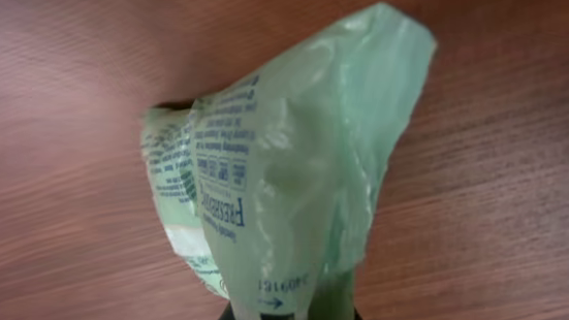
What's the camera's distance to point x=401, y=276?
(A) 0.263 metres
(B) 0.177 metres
B
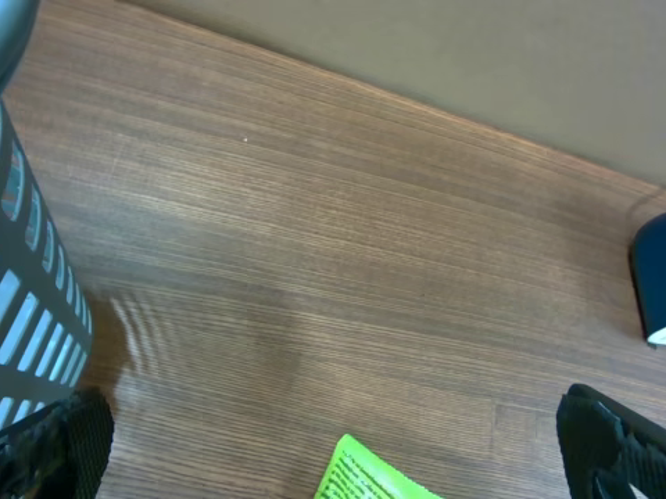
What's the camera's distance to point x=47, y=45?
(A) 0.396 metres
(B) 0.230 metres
A
